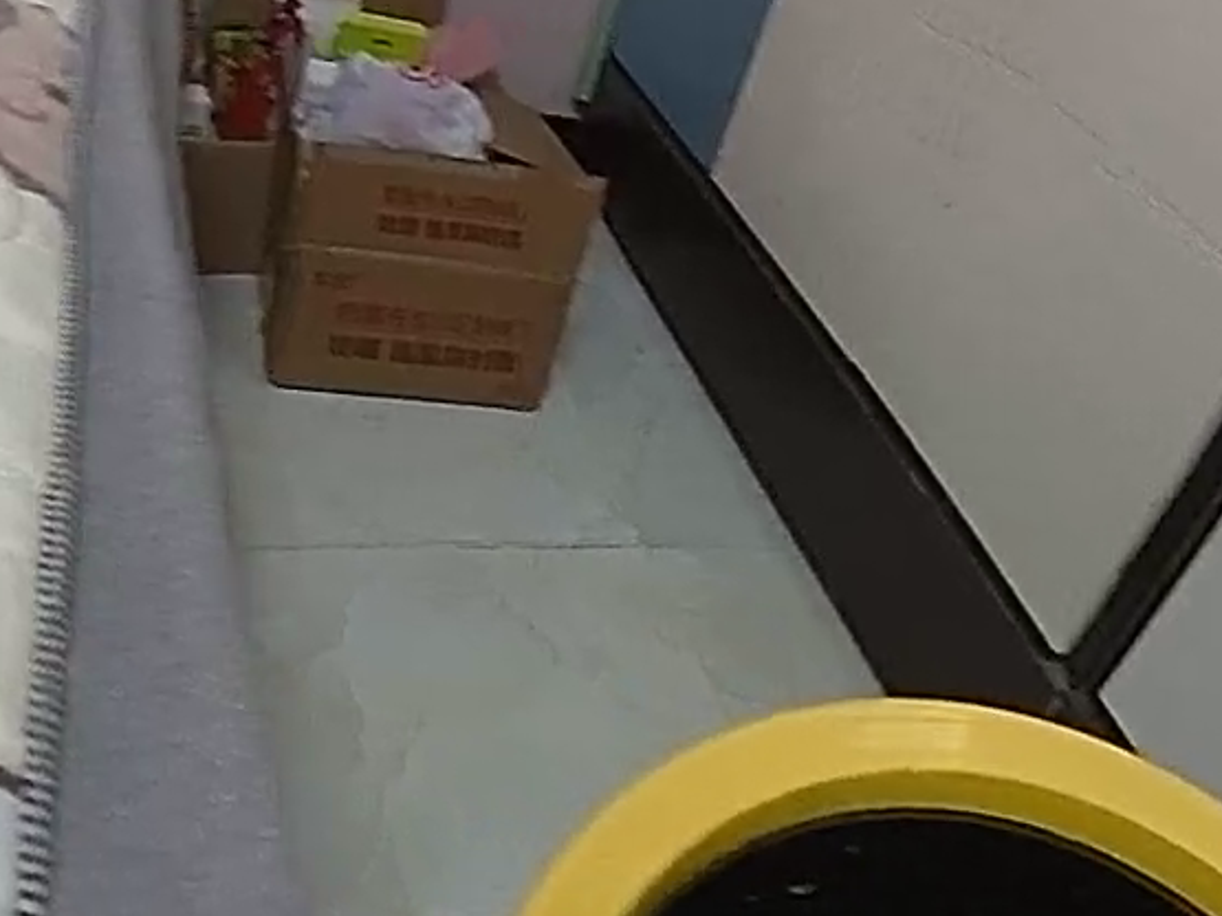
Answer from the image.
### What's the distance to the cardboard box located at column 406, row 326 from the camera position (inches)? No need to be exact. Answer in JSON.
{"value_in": 49}

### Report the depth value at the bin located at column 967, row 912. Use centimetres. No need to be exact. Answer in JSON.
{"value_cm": 36}

